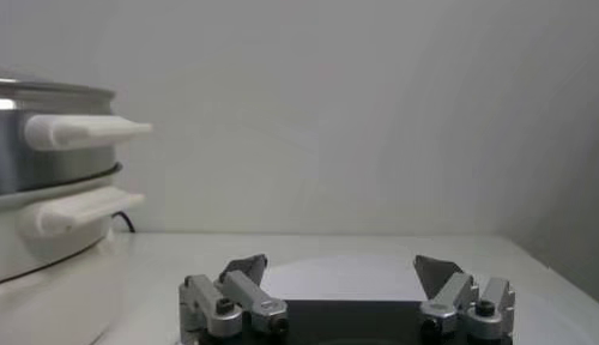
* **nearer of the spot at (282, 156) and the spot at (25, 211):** the spot at (25, 211)
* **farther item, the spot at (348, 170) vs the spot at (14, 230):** the spot at (348, 170)
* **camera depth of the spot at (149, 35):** 25 in
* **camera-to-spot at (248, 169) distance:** 25 in
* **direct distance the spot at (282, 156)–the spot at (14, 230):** 16 in
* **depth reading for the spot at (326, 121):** 24 in
